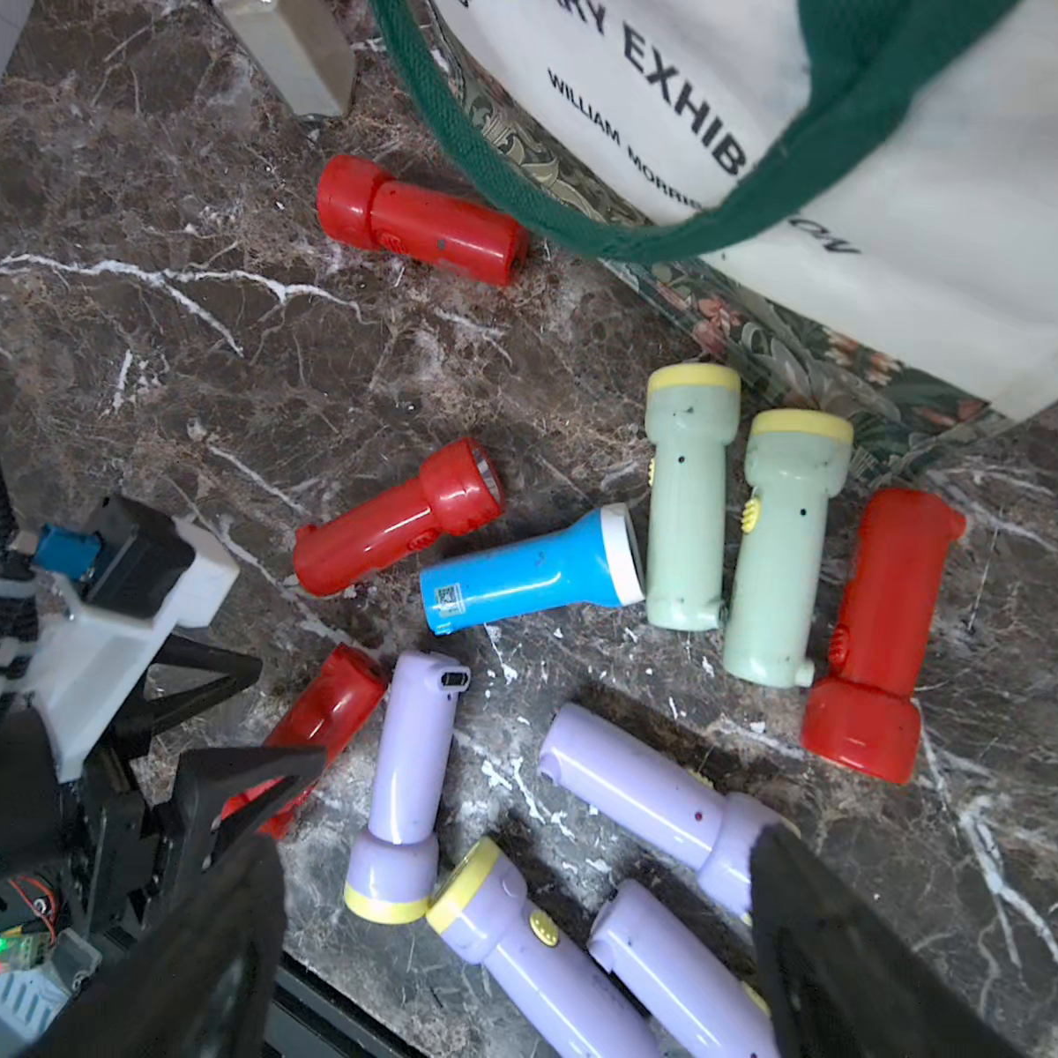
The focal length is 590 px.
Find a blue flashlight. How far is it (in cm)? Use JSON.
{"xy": [525, 570], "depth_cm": 30.1}
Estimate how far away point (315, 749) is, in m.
0.291
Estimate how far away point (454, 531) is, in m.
0.319
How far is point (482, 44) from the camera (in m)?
0.247
